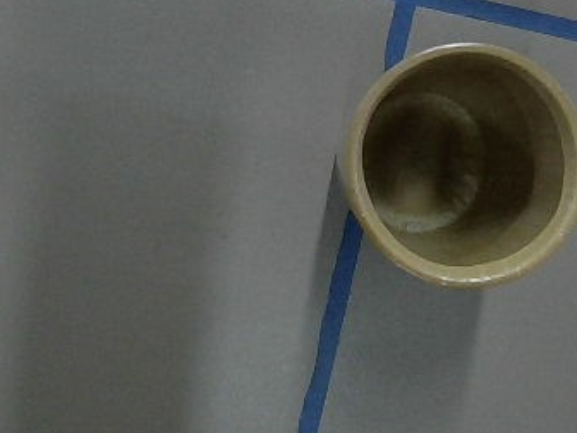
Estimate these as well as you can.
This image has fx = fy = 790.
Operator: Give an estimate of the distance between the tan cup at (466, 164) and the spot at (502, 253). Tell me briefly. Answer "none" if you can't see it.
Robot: 77 mm
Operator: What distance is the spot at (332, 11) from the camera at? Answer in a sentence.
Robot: Its depth is about 383 mm.
